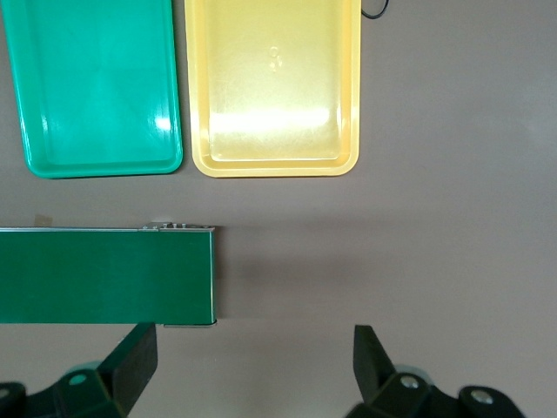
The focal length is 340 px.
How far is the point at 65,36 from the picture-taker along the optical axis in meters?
0.531

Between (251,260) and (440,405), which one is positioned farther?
(251,260)

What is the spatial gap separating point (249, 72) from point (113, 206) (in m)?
0.319

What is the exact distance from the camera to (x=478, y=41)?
0.537 metres

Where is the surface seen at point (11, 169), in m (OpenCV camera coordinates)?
(-0.452, -0.069, 0.560)

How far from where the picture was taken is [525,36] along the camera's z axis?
0.537 metres

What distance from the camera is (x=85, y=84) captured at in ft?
1.778

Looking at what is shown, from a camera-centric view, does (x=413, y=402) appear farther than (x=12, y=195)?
No

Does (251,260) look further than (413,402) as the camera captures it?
Yes

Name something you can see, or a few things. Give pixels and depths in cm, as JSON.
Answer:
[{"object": "green tray", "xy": [96, 87], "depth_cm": 54.3}, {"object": "long dark-green conveyor belt", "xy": [104, 274], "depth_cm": 51.5}, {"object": "yellow tray", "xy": [274, 87], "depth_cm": 54.5}]

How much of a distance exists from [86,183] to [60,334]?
0.914ft

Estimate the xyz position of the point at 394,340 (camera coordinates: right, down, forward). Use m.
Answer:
(0.207, 0.237, 0.608)

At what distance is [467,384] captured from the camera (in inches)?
24.44

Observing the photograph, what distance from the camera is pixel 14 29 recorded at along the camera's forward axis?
20.28 inches

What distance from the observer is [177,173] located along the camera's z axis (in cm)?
56.3

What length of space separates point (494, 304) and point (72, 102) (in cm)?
80.5

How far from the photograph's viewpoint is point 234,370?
0.614m

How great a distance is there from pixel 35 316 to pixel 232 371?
13.23 inches
